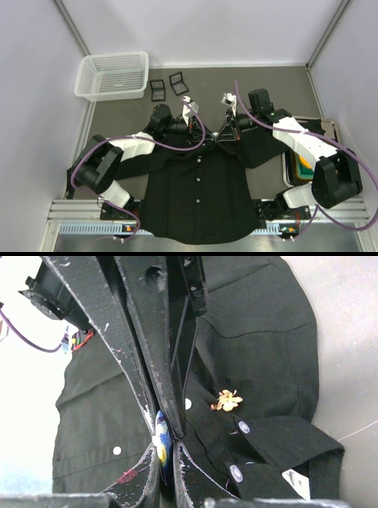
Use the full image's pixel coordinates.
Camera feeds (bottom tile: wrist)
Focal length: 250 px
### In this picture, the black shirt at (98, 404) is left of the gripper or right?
left

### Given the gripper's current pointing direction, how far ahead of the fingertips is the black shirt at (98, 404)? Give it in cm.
21.0 cm

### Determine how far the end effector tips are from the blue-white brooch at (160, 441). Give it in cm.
2.8 cm

